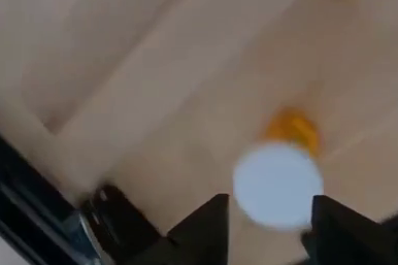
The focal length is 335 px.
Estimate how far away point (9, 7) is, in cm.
23.1
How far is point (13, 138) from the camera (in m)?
0.28
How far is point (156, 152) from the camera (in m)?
0.26
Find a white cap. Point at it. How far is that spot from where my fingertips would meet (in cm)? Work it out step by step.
Where the fingertips would meet: at (274, 211), depth ~ 11.0 cm
White cap: at (277, 184), depth ~ 17.7 cm
Ahead = object depth - fingertip depth = 17.7 - 11.0 = 6.7 cm
Right of the fingertips ~ 0.8 cm
Down from the fingertips ~ -0.3 cm
Distance = sqrt(ahead**2 + right**2 + down**2) = sqrt(6.7**2 + 0.8**2 + (-0.3)**2) = 6.8 cm
